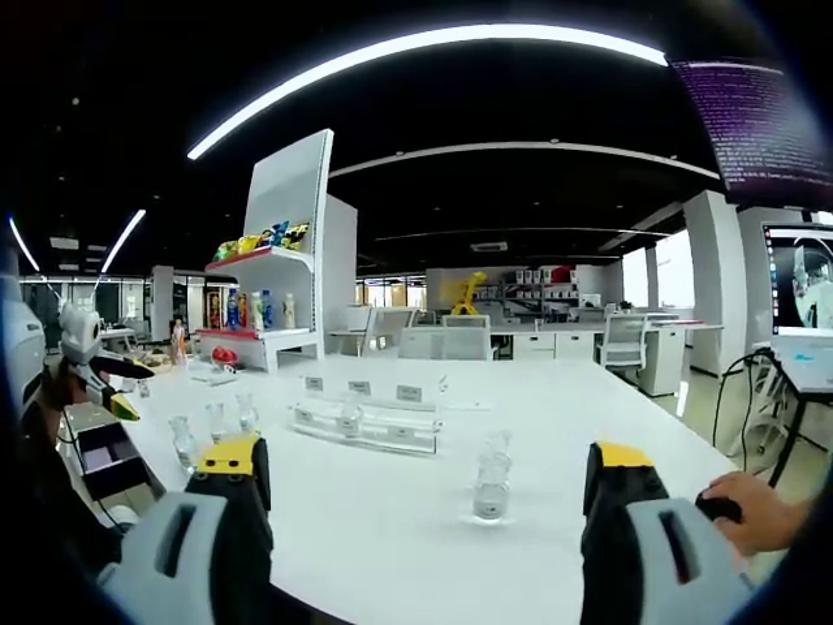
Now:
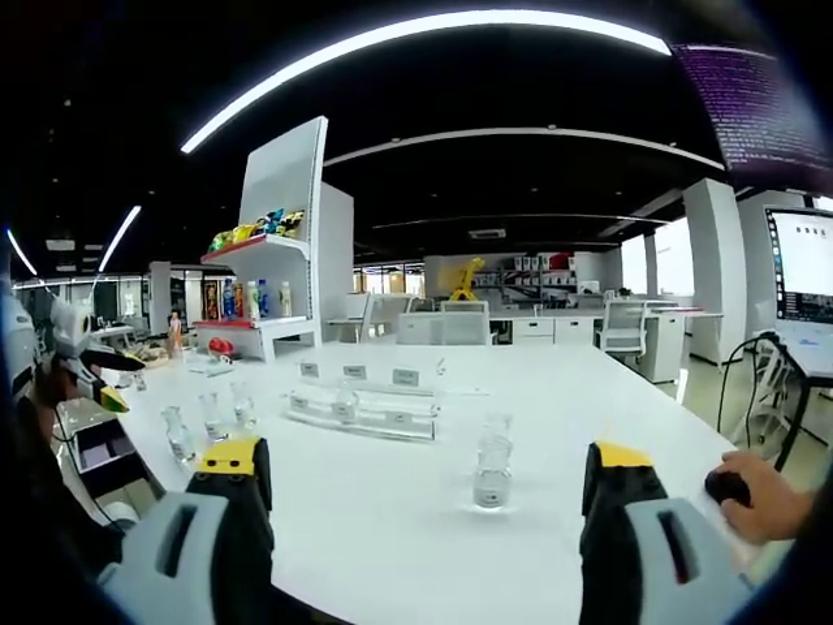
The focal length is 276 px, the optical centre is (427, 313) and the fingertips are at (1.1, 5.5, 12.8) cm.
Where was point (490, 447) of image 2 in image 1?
[490, 462]
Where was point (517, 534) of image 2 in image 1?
[515, 544]
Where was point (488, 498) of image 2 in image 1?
[487, 510]
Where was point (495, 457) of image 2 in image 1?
[494, 472]
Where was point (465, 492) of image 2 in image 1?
[465, 504]
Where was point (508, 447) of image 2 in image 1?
[507, 463]
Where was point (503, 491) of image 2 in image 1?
[501, 503]
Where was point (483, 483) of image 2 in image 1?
[482, 496]
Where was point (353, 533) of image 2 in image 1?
[356, 541]
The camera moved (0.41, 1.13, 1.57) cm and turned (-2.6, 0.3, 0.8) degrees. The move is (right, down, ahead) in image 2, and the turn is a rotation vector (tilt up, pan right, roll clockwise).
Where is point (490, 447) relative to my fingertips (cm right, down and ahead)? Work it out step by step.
Match in image 1: (490, 462)
Lens distortion: too large to triangulate
Depth by eye: about 25.9 cm
Right of the camera: about 6.6 cm
Down from the camera: about 13.9 cm
From the fingertips = (right, down, depth) - fingertips = (6.6, 13.9, 25.9) - (1.1, 5.5, 12.8) = (5.5, 8.4, 13.1) cm
Between the fingers? no
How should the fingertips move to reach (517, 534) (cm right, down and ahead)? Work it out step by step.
Match in image 1: (515, 544)
Lens distortion: too large to triangulate
Depth by eye: about 20.8 cm
Right of the camera: about 9.4 cm
Down from the camera: about 23.2 cm
From the fingertips = (right, down, depth) - fingertips = (9.4, 23.2, 20.8) - (1.1, 5.5, 12.8) = (8.3, 17.7, 8.0) cm
Between the fingers? no
